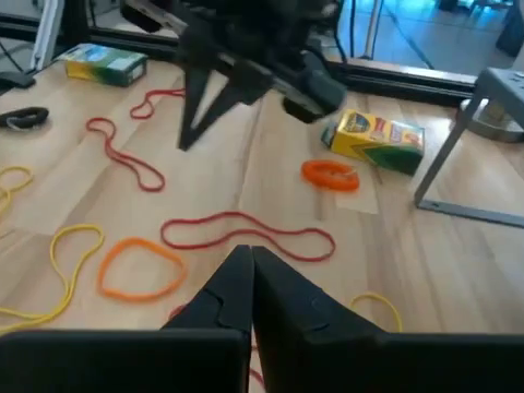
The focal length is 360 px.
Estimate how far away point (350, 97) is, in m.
0.550
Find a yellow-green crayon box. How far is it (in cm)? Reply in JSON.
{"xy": [369, 138], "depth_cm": 39.8}
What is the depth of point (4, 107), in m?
0.435
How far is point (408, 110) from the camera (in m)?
0.534
